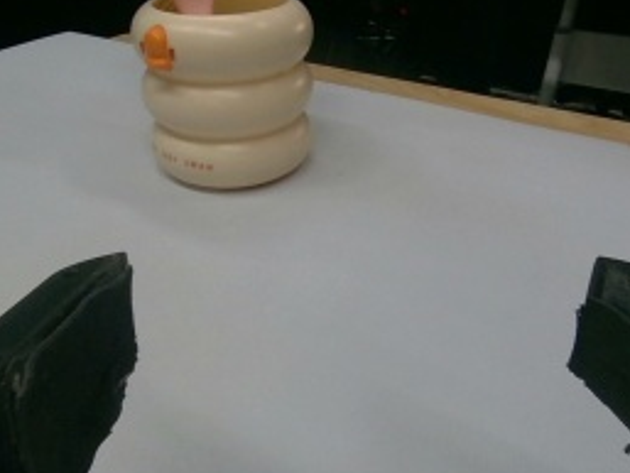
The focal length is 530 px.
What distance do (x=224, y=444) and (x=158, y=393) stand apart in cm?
3.6

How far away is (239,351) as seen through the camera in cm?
21.5

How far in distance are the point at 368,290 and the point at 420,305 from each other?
0.080ft

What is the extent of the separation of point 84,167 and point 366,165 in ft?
0.607

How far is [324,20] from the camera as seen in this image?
5.461 feet

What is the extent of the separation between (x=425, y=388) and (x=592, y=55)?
1.618m

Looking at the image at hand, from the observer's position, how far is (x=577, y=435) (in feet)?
0.603

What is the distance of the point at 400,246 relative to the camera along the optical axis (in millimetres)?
276

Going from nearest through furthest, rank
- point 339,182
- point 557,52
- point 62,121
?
point 339,182, point 62,121, point 557,52

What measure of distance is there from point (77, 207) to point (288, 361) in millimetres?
174

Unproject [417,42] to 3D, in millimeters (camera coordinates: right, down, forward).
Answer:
(351, -662, 1852)

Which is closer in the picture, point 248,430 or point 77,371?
point 77,371

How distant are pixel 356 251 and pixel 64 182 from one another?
7.57 inches

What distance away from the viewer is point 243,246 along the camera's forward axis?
0.276 metres

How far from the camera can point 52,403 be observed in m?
0.065

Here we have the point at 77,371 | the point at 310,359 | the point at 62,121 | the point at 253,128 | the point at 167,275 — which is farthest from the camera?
the point at 62,121

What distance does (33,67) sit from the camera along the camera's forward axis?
52.1 centimetres

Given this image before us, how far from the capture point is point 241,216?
11.73 inches

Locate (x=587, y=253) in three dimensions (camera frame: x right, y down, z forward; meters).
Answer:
(0.137, 0.009, 0.270)

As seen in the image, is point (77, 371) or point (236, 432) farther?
point (236, 432)

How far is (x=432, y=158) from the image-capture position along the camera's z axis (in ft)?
1.177

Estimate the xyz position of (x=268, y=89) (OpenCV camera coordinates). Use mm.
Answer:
(-26, -80, 293)

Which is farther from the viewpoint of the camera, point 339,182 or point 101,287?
point 339,182
